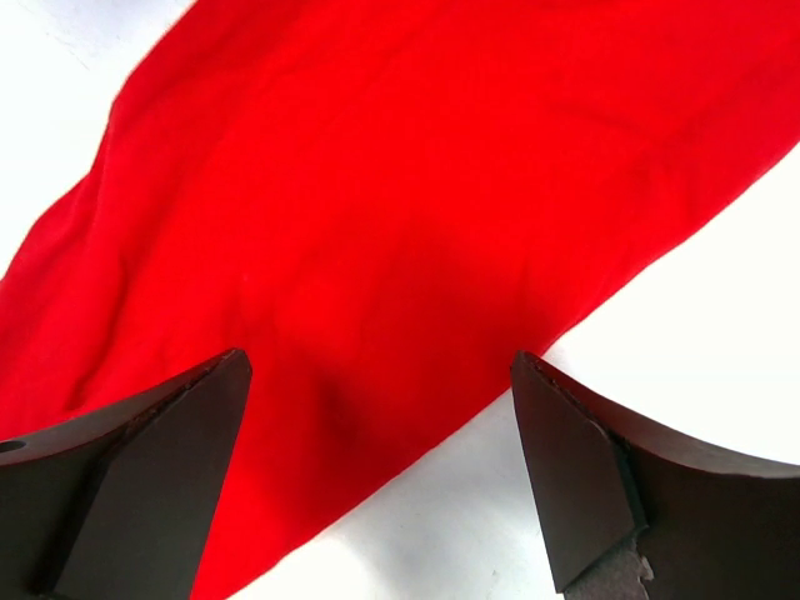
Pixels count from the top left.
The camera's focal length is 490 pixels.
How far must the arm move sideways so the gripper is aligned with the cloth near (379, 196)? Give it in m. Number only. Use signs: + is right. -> -0.003
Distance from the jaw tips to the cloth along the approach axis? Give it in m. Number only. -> 0.080
